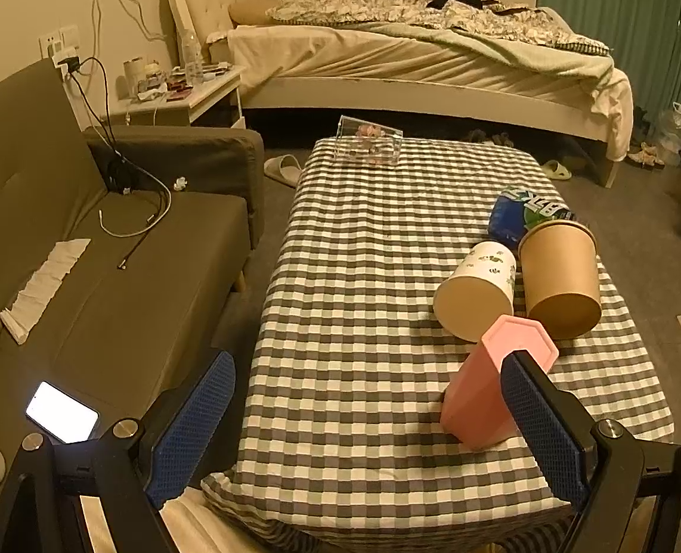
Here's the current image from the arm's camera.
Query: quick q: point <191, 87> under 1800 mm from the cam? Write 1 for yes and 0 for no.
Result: 1
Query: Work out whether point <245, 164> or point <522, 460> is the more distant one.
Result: Point <245, 164> is farther.
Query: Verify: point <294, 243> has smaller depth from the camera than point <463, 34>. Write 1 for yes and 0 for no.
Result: 1
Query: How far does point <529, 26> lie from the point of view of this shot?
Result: I'd estimate 1234 mm.
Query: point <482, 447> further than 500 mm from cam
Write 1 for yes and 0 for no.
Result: 0
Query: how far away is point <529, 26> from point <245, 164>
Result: approx 1458 mm
